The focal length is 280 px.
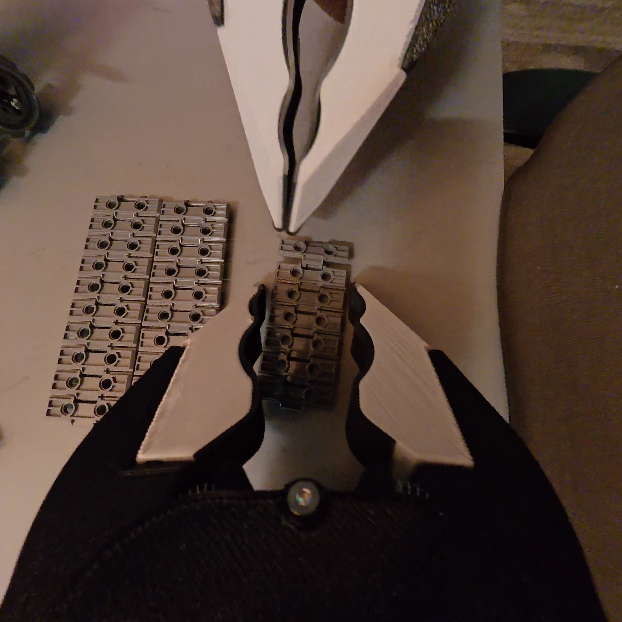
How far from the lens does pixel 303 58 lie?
0.193m

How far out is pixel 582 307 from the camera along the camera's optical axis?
128mm

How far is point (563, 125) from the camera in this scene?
0.151m

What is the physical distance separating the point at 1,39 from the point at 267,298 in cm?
26.3

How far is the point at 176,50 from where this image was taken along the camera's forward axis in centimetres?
19.5

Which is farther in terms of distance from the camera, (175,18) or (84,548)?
(175,18)

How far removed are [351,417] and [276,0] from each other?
4.76 inches

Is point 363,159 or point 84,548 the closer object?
point 84,548

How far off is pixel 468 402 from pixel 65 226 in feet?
0.710

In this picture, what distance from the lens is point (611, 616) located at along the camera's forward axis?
0.105 m

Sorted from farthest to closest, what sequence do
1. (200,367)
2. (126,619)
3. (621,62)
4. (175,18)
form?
(175,18)
(621,62)
(200,367)
(126,619)

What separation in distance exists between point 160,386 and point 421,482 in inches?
2.74

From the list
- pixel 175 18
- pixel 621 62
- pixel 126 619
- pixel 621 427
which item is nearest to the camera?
pixel 126 619

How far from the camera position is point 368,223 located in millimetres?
165

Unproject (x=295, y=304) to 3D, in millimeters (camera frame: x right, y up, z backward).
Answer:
(-8, 3, -147)

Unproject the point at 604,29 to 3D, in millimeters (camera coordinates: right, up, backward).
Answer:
(1140, 1091, -1144)

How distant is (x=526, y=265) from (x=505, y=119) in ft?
0.753

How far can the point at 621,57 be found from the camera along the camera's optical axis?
141 mm

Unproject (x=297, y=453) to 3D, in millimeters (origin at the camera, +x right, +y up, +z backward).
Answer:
(-7, -69, -136)

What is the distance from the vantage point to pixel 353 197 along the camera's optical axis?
0.169 meters

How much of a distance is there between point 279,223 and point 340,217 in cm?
5.6

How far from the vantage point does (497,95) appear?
185 mm

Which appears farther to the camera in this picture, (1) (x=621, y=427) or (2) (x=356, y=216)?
(2) (x=356, y=216)
